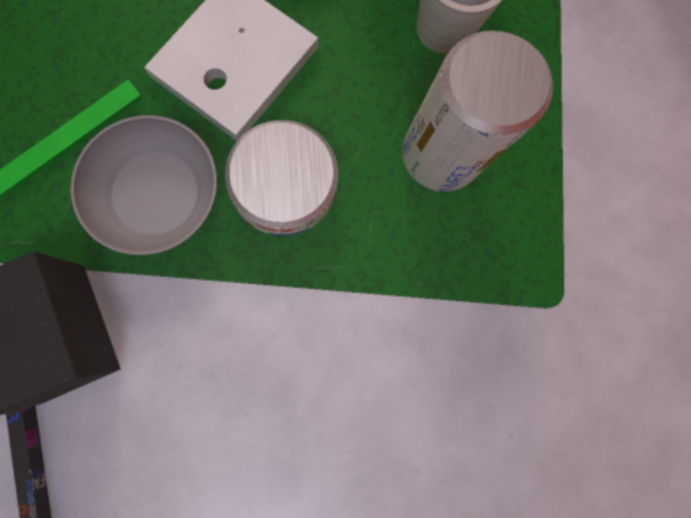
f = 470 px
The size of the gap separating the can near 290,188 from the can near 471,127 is 5.7 centimetres.
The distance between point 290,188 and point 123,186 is 13.6 centimetres.
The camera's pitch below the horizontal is 80°.
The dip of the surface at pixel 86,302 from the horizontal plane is 90°.
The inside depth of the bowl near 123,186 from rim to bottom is 2.5 centimetres.
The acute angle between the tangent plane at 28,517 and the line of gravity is 90°.
